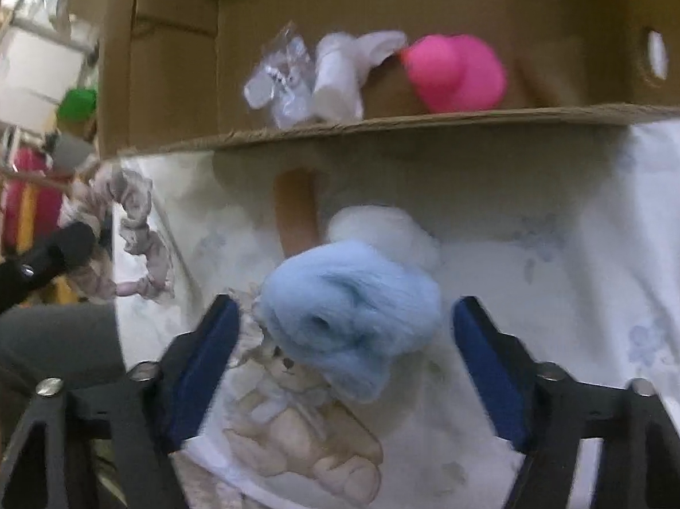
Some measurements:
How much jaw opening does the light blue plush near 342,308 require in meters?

Approximately 0.048 metres.

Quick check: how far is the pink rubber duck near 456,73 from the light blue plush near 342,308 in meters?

It comes to 0.108 metres.

